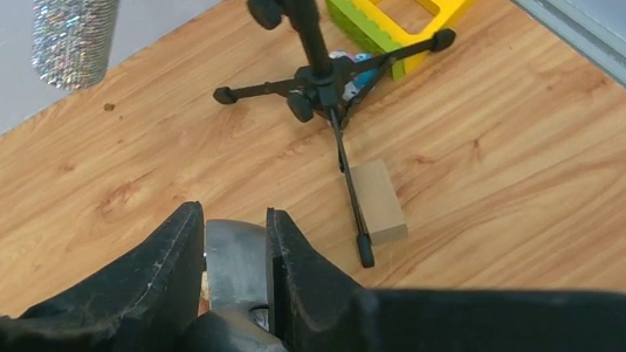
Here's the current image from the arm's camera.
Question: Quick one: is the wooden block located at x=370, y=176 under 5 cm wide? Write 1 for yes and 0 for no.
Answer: 1

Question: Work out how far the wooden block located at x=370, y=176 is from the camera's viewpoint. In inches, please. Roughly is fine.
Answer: It's roughly 13 in from the lens.

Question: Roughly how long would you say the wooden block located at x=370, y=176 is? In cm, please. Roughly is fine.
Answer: Roughly 5 cm at its longest.

